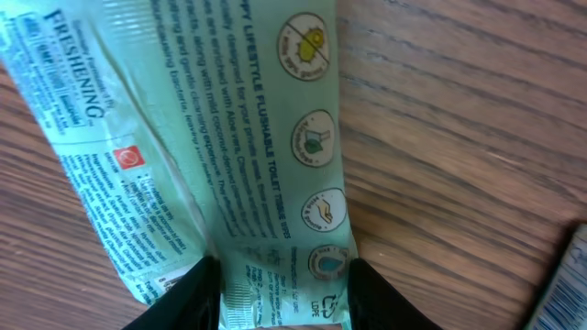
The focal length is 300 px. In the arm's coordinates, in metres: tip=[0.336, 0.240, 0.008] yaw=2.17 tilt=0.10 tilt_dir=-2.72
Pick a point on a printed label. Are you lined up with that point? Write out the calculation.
Printed label: at (298, 41)
Where the gripper would land: (290, 272)
Gap right in the image ~ 0.002 m
Gap up in the image ~ 0.068 m
Image right, in the arm's axes = (cos(yaw), sin(yaw)) = (cos(2.17), sin(2.17)) = (-0.564, 0.826)
Image up, in the arm's axes = (-sin(yaw), cos(yaw)) = (-0.826, -0.564)
Move = gap right * image right + gap up * image up = 0.002 * (-0.564, 0.826) + 0.068 * (-0.826, -0.564) = (-0.057, -0.037) m
Target = tip + move = (0.336, 0.240) + (-0.057, -0.037) = (0.279, 0.203) m
Distance to move = sqrt((-0.057)**2 + (-0.037)**2) = 0.068 m
Lined up (within 0.02 m)? 0.068 >= 0.02, so no
